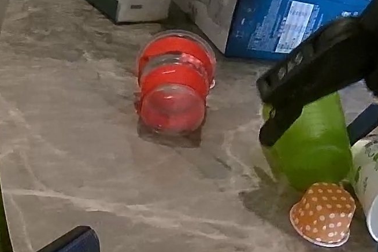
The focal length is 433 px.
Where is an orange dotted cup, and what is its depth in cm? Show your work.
Location: (323, 214)
Edge pixels: (314, 244), (330, 183)
Apparent size = √((330 - 314)² + (244 - 183)²) = 63 px
True size ≈ 4.7 cm
Distance = focal length × true size / apparent size = 433 × 4.7 / 63 = 32.3 cm
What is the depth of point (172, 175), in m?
0.33
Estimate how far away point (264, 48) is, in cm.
57.7
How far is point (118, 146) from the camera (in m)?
0.34
